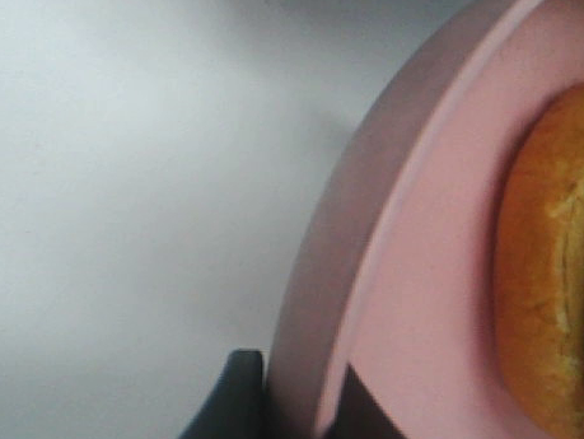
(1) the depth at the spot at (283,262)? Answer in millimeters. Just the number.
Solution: 285
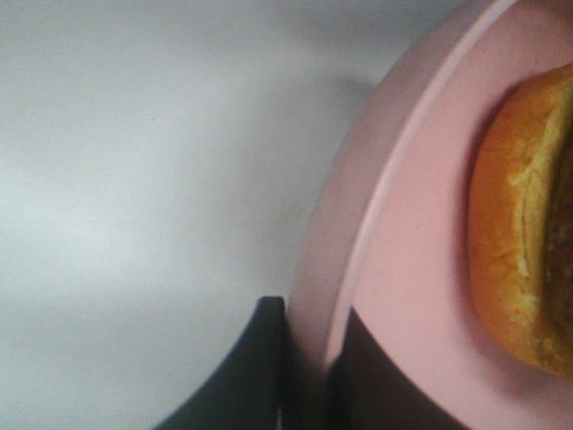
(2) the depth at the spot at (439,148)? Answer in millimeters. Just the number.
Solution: 141
